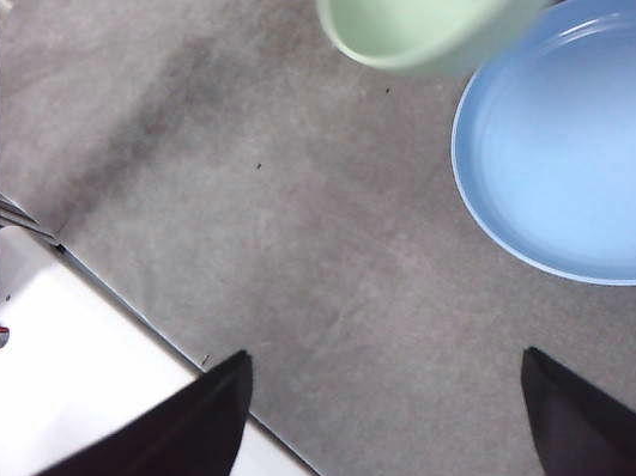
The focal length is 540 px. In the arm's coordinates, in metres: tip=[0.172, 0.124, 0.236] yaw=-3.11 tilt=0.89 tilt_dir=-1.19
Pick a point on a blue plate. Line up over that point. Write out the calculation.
Blue plate: pixel (606, 146)
Spot straight below the gripper: (534, 443)
Offset right in the picture ≈ 0.066 m
Offset up in the picture ≈ 0.176 m
Picture right, in the arm's axes = (cos(yaw), sin(yaw)) = (cos(-3.11), sin(-3.11)) = (-1.000, -0.032)
Picture up, in the arm's axes = (-sin(yaw), cos(yaw)) = (0.032, -1.000)
Move = offset right * picture right + offset up * picture up = 0.066 * (-1.000, -0.032) + 0.176 * (0.032, -1.000) = (-0.060, -0.178) m
Target = tip + move = (0.172, 0.124) + (-0.060, -0.178) = (0.112, -0.054) m
Length of the move = sqrt((-0.060)^2 + (-0.178)^2) = 0.188 m
Lined up to begin with (within 0.02 m)? 0.188 >= 0.02, so no
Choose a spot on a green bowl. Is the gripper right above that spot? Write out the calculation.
Green bowl: pixel (404, 12)
Spot straight below the gripper: (534, 443)
Offset right in the picture ≈ -0.044 m
Offset up in the picture ≈ 0.265 m
Picture right, in the arm's axes = (cos(yaw), sin(yaw)) = (cos(-3.11), sin(-3.11)) = (-1.000, -0.032)
Picture up, in the arm's axes = (-sin(yaw), cos(yaw)) = (0.032, -1.000)
Move = offset right * picture right + offset up * picture up = -0.044 * (-1.000, -0.032) + 0.265 * (0.032, -1.000) = (0.052, -0.264) m
Target = tip + move = (0.172, 0.124) + (0.052, -0.264) = (0.224, -0.140) m
Length of the move = sqrt(0.052^2 + (-0.264)^2) = 0.269 m
Lined up (within 0.02 m)? 0.269 >= 0.02, so no
